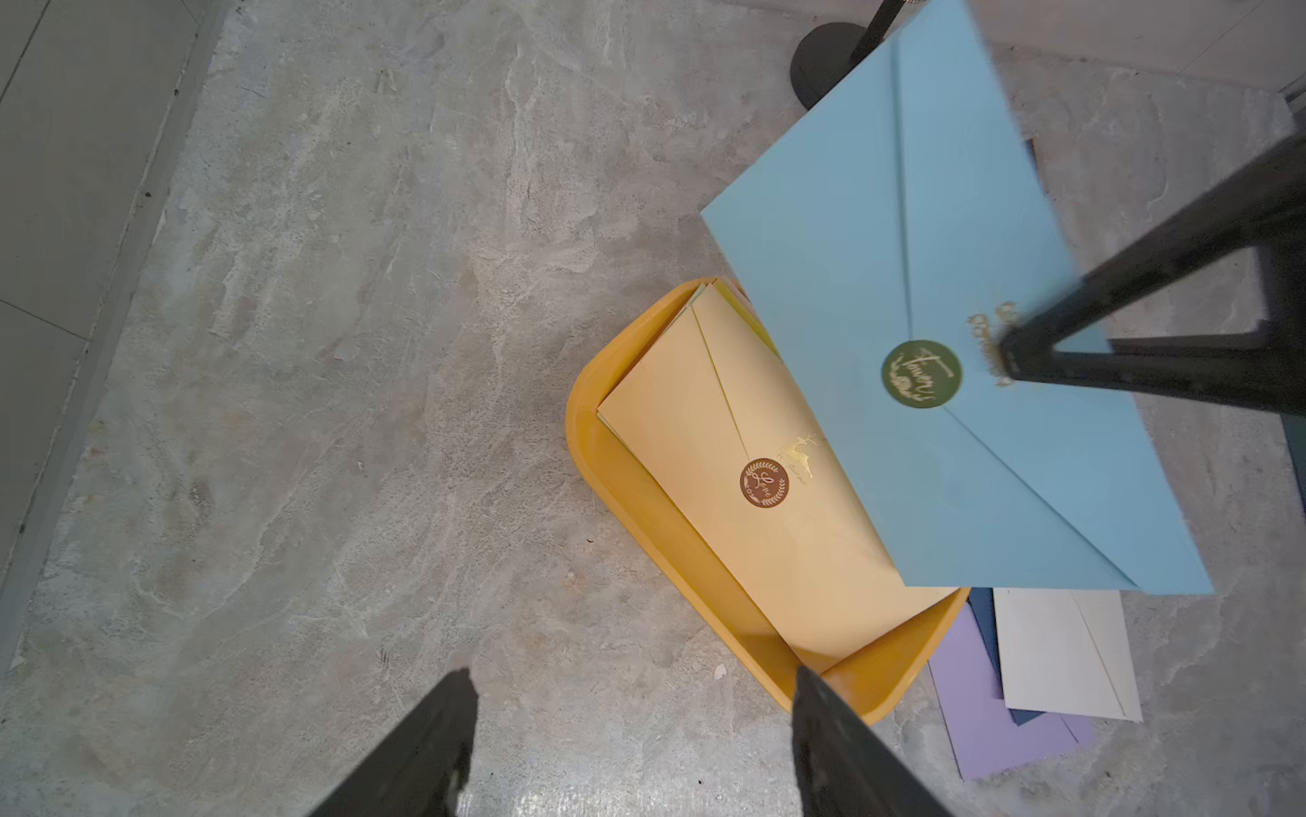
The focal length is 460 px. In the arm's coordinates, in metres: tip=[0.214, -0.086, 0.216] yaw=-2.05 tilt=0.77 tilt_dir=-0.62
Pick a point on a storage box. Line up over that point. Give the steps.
Storage box: pixel (873, 676)
Where the gripper would land: (590, 609)
Offset right in the picture ≈ 0.160 m
Offset up in the picture ≈ -0.033 m
Picture right, in the arm's axes = (cos(yaw), sin(yaw)) = (cos(-2.05), sin(-2.05)) = (-0.461, -0.887)
Picture up, in the arm's axes = (-sin(yaw), cos(yaw)) = (0.887, -0.461)
Move = offset right × picture right + offset up × picture up = 0.160 × (-0.461, -0.887) + (-0.033) × (0.887, -0.461) = (-0.103, -0.127) m
New position = tip + move = (0.214, -0.086) + (-0.103, -0.127) = (0.111, -0.213) m
Length of the move = √((-0.103)² + (-0.127)²) = 0.164 m
Lined up before moving (within 0.02 m)? 0.164 ≥ 0.02, so no
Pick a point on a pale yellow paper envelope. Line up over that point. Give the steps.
Pale yellow paper envelope: pixel (705, 410)
Where the gripper would land: (590, 609)
Offset right in the picture ≈ 0.067 m
Offset up in the picture ≈ 0.114 m
Picture right, in the arm's axes = (cos(yaw), sin(yaw)) = (cos(-2.05), sin(-2.05)) = (-0.461, -0.887)
Picture up, in the arm's axes = (-sin(yaw), cos(yaw)) = (0.887, -0.461)
Move = offset right × picture right + offset up × picture up = 0.067 × (-0.461, -0.887) + 0.114 × (0.887, -0.461) = (0.070, -0.112) m
New position = tip + move = (0.214, -0.086) + (0.070, -0.112) = (0.284, -0.198) m
Length of the move = √(0.070² + (-0.112)²) = 0.132 m
Lined up before moving (within 0.02 m)? 0.132 ≥ 0.02, so no
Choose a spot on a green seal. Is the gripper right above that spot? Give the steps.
Green seal: pixel (922, 367)
Where the gripper would land: (590, 609)
Offset right in the picture ≈ 0.133 m
Offset up in the picture ≈ 0.100 m
Picture right, in the arm's axes = (cos(yaw), sin(yaw)) = (cos(-2.05), sin(-2.05)) = (-0.461, -0.887)
Picture up, in the arm's axes = (-sin(yaw), cos(yaw)) = (0.887, -0.461)
Move = offset right × picture right + offset up × picture up = 0.133 × (-0.461, -0.887) + 0.100 × (0.887, -0.461) = (0.027, -0.164) m
New position = tip + move = (0.214, -0.086) + (0.027, -0.164) = (0.241, -0.250) m
Length of the move = √(0.027² + (-0.164)²) = 0.166 m
Lined up (within 0.02 m)? 0.166 ≥ 0.02, so no
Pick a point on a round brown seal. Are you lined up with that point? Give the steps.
Round brown seal: pixel (764, 481)
Where the gripper would land: (590, 609)
Offset right in the picture ≈ 0.104 m
Offset up in the picture ≈ 0.072 m
Picture right, in the arm's axes = (cos(yaw), sin(yaw)) = (cos(-2.05), sin(-2.05)) = (-0.461, -0.887)
Picture up, in the arm's axes = (-sin(yaw), cos(yaw)) = (0.887, -0.461)
Move = offset right × picture right + offset up × picture up = 0.104 × (-0.461, -0.887) + 0.072 × (0.887, -0.461) = (0.016, -0.125) m
New position = tip + move = (0.214, -0.086) + (0.016, -0.125) = (0.230, -0.211) m
Length of the move = √(0.016² + (-0.125)²) = 0.126 m
Lined up (within 0.02 m)? 0.126 ≥ 0.02, so no
